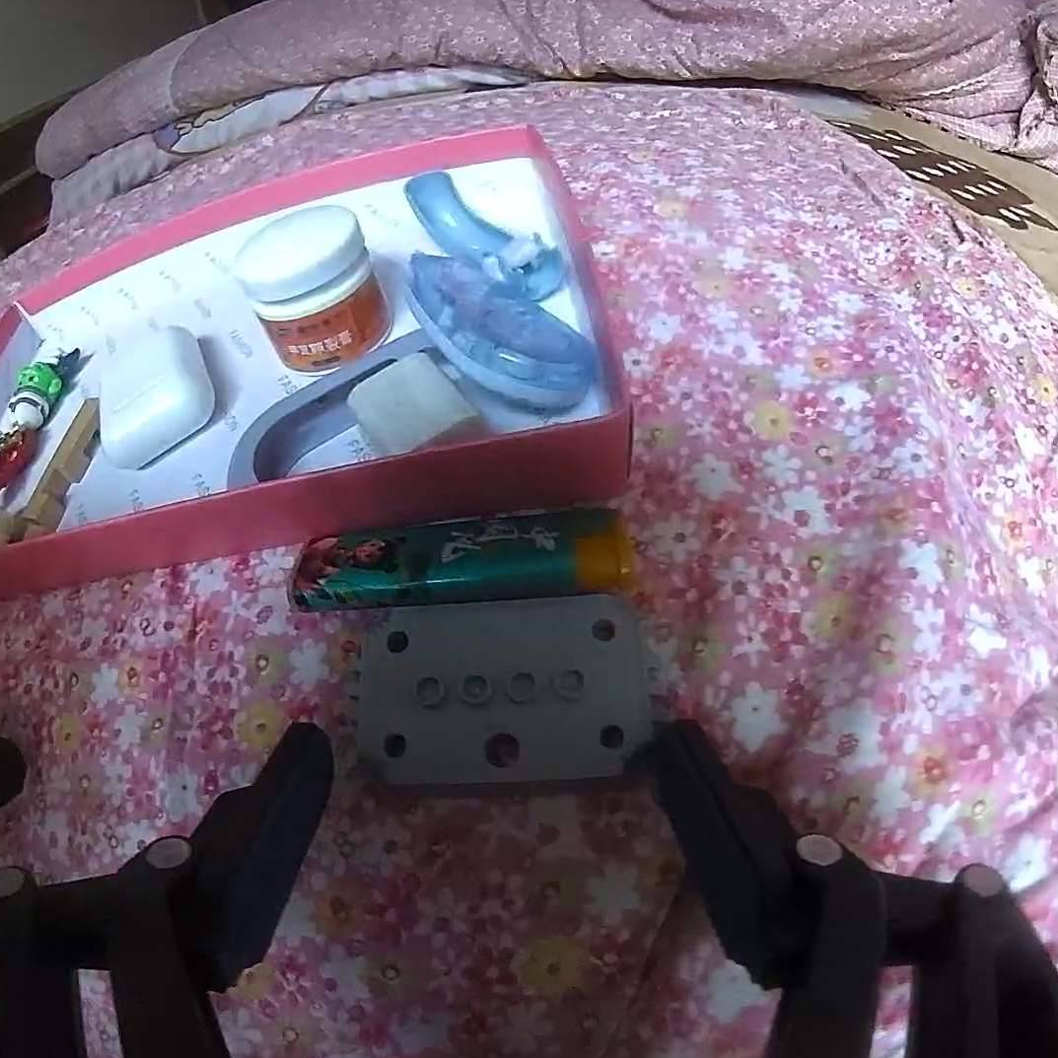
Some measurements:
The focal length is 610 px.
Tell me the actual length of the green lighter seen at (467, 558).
Roughly 7.8 cm

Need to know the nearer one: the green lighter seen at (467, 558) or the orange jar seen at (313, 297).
The green lighter

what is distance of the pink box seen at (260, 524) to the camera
Roughly 14.5 cm

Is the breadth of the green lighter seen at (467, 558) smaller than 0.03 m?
Yep

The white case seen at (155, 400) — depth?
Roughly 16.9 cm

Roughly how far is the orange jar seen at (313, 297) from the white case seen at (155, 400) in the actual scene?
Roughly 6.3 cm

